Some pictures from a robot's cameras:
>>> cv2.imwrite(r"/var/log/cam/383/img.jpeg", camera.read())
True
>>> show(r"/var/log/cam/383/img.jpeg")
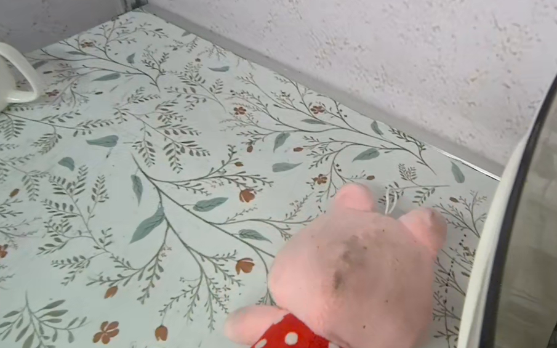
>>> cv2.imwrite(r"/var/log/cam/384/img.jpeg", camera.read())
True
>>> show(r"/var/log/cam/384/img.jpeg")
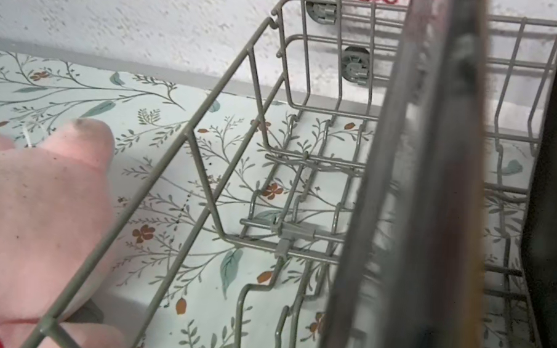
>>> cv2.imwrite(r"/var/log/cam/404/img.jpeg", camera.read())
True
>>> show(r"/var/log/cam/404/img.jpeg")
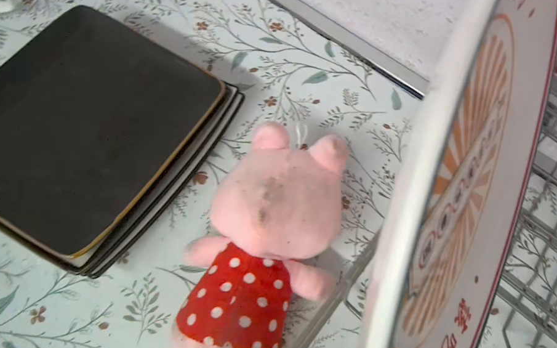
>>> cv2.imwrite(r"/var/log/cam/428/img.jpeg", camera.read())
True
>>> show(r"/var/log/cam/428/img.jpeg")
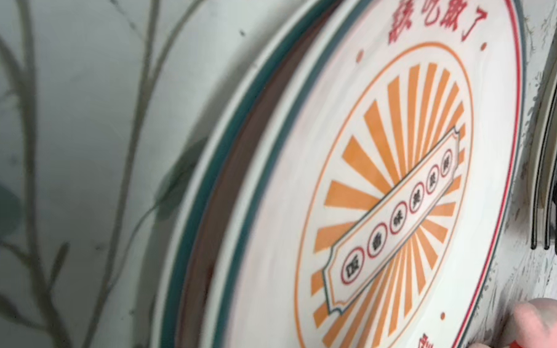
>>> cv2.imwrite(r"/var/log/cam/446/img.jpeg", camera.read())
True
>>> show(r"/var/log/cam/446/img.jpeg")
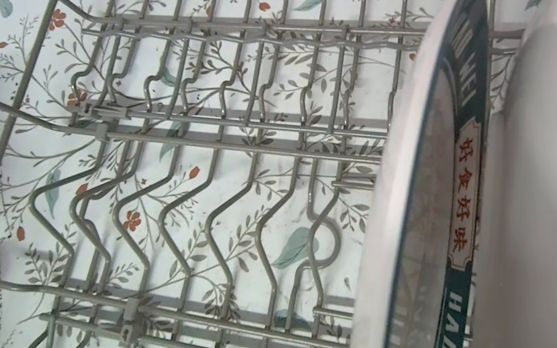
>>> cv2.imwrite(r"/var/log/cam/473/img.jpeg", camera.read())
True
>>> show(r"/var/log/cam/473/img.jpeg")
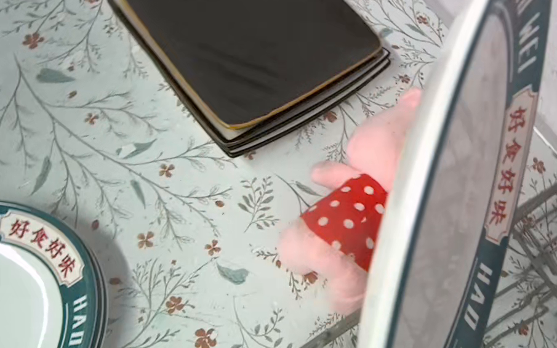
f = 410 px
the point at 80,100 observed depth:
44.1 cm
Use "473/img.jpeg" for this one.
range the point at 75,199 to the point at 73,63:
14.3 cm
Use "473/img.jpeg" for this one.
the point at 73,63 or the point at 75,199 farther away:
the point at 73,63
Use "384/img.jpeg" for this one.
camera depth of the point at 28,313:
23.1 cm
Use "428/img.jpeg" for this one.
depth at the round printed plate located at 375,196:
13.1 cm
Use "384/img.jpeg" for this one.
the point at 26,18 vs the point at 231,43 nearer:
the point at 231,43
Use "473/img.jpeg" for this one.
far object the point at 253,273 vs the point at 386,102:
the point at 386,102
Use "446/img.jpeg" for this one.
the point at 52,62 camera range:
36.2 cm
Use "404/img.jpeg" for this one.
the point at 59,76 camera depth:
46.1 cm
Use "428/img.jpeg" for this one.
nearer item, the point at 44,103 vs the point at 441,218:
the point at 44,103
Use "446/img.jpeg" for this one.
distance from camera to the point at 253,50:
29.9 cm
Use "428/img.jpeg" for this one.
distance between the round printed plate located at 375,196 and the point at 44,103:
9.0 cm
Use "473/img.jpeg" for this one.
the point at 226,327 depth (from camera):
35.5 cm
